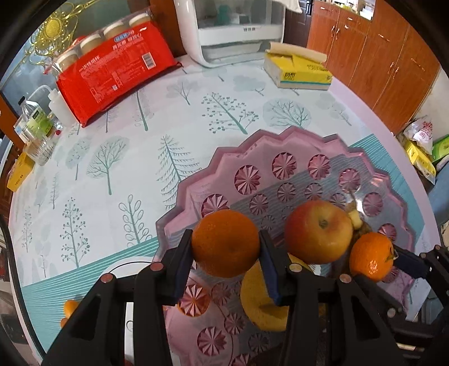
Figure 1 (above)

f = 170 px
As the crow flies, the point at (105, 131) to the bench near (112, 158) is 9.2 centimetres.
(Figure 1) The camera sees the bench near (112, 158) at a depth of 24.8 centimetres.
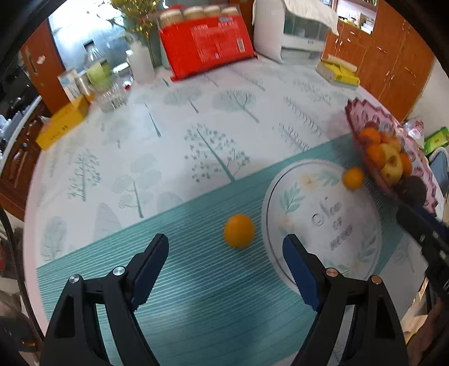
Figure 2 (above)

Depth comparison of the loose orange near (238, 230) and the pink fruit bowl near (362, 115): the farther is the pink fruit bowl.
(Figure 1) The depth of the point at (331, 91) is 30.1 centimetres.
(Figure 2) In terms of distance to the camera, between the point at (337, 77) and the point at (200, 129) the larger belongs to the point at (337, 77).
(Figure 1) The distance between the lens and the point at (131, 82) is 29.9 centimetres.
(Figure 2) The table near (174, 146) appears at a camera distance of 25.5 centimetres.
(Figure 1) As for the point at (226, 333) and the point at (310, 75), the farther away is the point at (310, 75).
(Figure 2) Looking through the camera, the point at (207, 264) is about 17.5 centimetres away.
